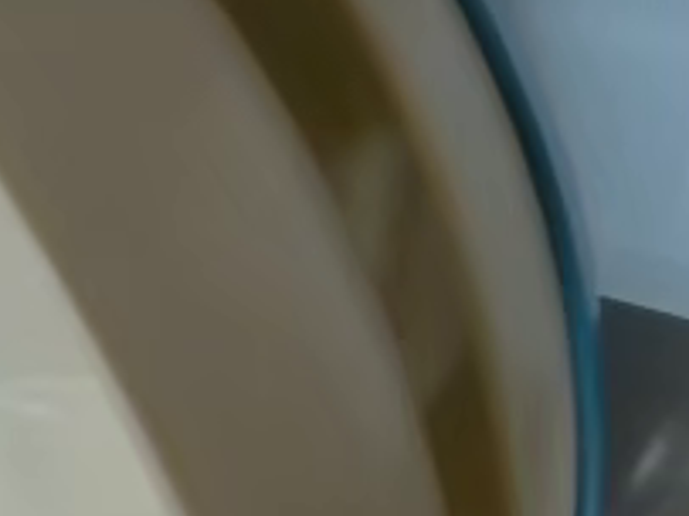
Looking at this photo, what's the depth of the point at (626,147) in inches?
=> 6.5 in
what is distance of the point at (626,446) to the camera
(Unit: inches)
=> 6.9 in
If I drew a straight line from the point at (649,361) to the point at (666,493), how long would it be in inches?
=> 0.9 in
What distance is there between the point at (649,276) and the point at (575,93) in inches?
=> 1.2 in
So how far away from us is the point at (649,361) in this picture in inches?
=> 6.7 in
